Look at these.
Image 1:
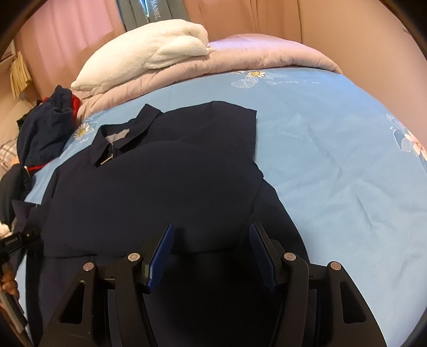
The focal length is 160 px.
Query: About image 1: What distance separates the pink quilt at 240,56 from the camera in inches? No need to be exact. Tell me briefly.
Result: I'd estimate 16 inches.
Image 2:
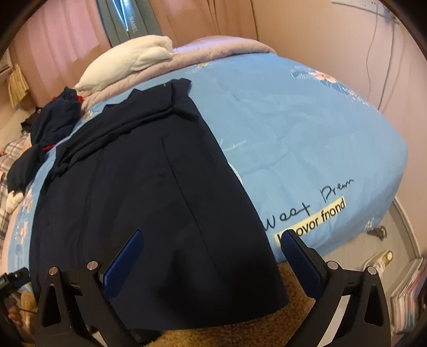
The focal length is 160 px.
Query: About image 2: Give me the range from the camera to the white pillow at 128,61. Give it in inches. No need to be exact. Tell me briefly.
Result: Somewhere near 21 inches.
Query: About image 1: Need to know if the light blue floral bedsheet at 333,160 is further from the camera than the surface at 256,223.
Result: Yes
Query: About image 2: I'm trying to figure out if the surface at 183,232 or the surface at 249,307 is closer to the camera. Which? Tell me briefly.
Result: The surface at 249,307 is nearer the lens.
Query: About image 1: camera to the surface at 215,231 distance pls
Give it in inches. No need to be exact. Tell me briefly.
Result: About 5 inches from the camera.
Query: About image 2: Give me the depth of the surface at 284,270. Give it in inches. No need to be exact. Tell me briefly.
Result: Around 5 inches.
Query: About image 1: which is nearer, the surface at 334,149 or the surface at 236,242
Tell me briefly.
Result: The surface at 236,242, by the look of it.
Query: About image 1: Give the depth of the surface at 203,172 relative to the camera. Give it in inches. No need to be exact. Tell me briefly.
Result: 6 inches.
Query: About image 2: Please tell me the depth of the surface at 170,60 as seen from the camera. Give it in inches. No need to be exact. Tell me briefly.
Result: About 24 inches.
